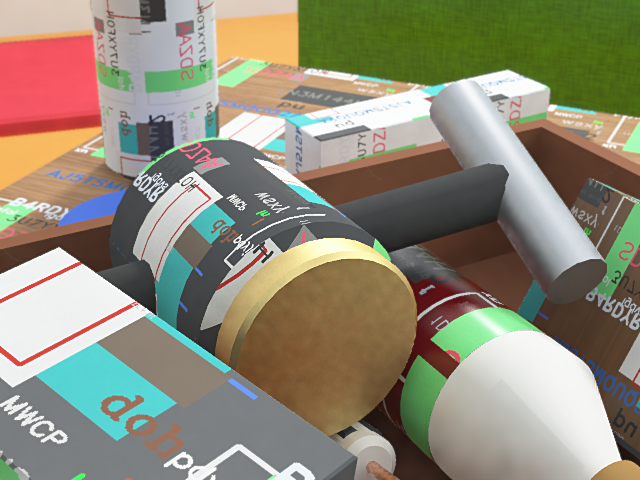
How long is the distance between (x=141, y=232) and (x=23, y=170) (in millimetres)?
2383

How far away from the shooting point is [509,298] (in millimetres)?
587

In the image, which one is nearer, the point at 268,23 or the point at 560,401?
the point at 560,401

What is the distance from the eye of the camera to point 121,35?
0.677 m

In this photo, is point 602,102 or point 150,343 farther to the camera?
point 602,102

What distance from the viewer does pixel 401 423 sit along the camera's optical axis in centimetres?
45.2

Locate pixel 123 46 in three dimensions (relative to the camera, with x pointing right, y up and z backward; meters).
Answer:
(-0.117, 0.115, -0.680)

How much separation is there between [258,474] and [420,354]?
0.166m

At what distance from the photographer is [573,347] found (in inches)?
18.78

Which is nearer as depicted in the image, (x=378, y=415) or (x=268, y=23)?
(x=378, y=415)

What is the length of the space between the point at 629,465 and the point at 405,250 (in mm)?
142

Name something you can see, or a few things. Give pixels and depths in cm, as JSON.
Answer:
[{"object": "jar", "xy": [269, 279], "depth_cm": 38.6}]

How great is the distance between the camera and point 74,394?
298mm

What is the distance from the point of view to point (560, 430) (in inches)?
15.77

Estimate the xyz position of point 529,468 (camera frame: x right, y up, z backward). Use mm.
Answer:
(74, -80, -401)

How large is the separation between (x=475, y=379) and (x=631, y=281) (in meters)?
0.090

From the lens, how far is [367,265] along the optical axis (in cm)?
39.9

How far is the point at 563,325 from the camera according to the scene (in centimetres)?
48.4
